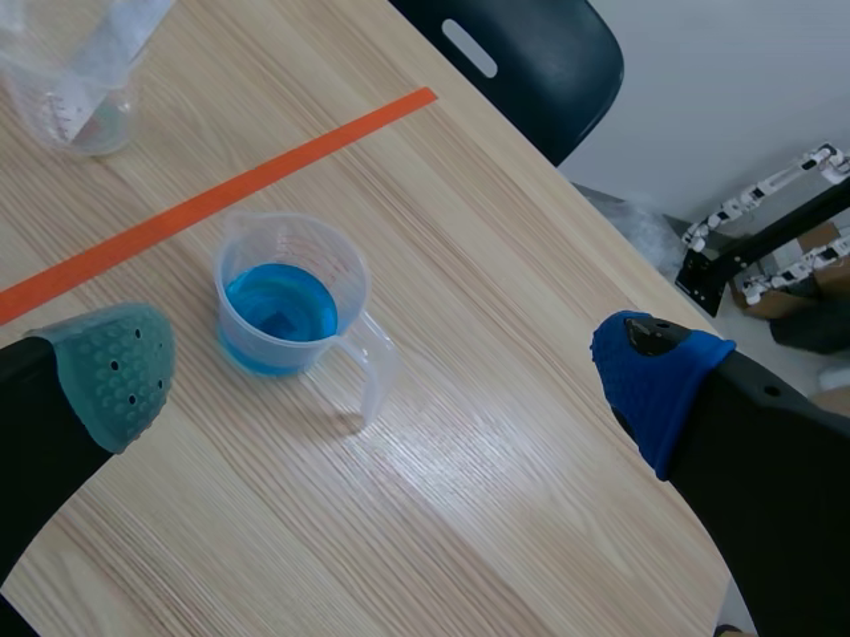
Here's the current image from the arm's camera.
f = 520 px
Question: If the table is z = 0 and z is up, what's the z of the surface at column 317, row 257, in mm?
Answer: ~58 mm.

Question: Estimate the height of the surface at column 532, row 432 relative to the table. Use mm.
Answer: ~0 mm.

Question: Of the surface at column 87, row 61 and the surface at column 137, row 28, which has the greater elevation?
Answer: The surface at column 137, row 28.

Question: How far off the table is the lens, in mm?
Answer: ~366 mm.

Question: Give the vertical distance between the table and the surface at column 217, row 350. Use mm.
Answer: ~0 mm.

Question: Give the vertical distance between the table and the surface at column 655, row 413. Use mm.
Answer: ~297 mm.

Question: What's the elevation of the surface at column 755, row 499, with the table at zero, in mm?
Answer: ~312 mm.

